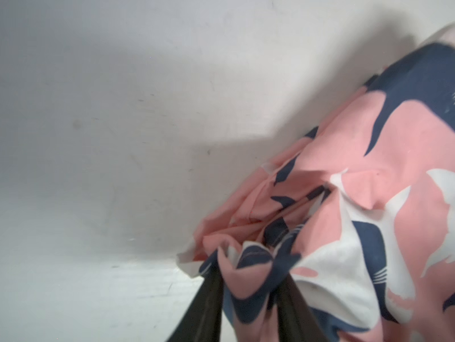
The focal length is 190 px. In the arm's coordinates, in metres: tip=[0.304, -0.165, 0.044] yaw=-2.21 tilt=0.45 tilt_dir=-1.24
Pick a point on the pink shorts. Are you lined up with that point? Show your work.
Pink shorts: at (395, 183)
Spot straight below the gripper: (252, 276)
Gap right in the image ≈ 0.107 m
Gap up in the image ≈ 0.036 m
Image right, in the arm's axes = (cos(yaw), sin(yaw)) = (cos(-2.21), sin(-2.21)) = (-0.597, -0.803)
Image up, in the arm's axes = (-sin(yaw), cos(yaw)) = (0.803, -0.597)
Move = gap right × image right + gap up × image up = 0.107 × (-0.597, -0.803) + 0.036 × (0.803, -0.597) = (-0.035, -0.107) m
New position = tip + move = (0.304, -0.165) + (-0.035, -0.107) = (0.269, -0.272) m
Distance to move = √((-0.035)² + (-0.107)²) = 0.113 m
Lined up (within 0.02 m)? 0.113 ≥ 0.02, so no
